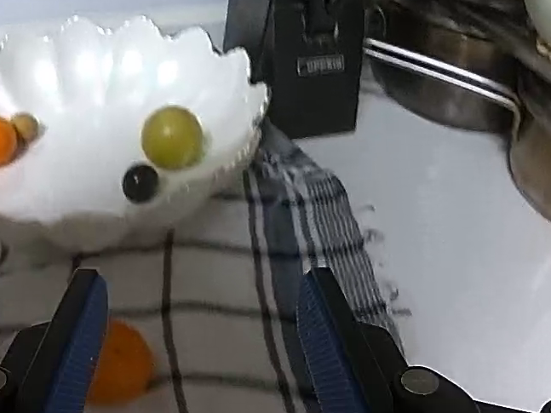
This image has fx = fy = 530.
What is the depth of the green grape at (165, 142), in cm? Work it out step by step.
True size ≈ 4.7 cm
Opposite edges: (144, 153), (201, 125)
Size in the image = √((201 - 144)² + (153 - 125)²) = 64 px
Depth = focal length × true size / size in the image = 530 × 4.7 / 64 = 38.9 cm
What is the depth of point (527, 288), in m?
0.301
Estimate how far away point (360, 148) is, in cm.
43.5
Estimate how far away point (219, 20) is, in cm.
55.6
